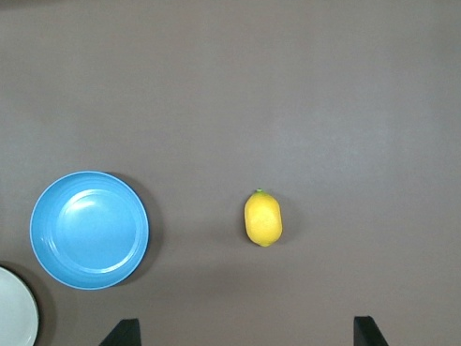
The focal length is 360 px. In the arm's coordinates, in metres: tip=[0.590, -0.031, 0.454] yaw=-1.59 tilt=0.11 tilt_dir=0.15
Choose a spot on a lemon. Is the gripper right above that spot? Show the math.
Lemon: at (262, 209)
Where the gripper would land: (267, 226)
Error right in the picture: about -0.008 m
Error up in the picture: about 0.027 m
Picture right, in the arm's axes = (cos(yaw), sin(yaw)) = (cos(-1.59), sin(-1.59)) = (-0.019, -1.000)
Picture up, in the arm's axes = (-sin(yaw), cos(yaw)) = (1.000, -0.019)
Move = error right * picture right + error up * picture up = -0.008 * (-0.019, -1.000) + 0.027 * (1.000, -0.019) = (0.027, 0.007) m
Goal = tip + move = (0.590, -0.031) + (0.027, 0.007) = (0.617, -0.024) m
Length of the move = sqrt(0.027^2 + 0.007^2) = 0.028 m
Lined up (within 0.02 m)? 0.028 >= 0.02, so no
